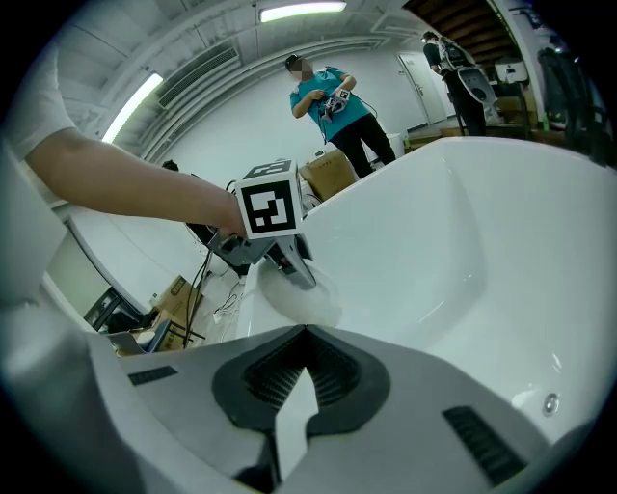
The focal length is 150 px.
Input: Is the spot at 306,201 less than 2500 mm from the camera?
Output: Yes.
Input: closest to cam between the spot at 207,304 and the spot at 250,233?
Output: The spot at 250,233 is nearer the lens.
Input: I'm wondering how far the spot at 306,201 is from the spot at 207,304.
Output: 1768 mm
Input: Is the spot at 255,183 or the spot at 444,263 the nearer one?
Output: The spot at 255,183 is the nearer one.
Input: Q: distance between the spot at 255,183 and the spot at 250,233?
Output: About 56 mm apart.
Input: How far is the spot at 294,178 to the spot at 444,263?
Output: About 500 mm.
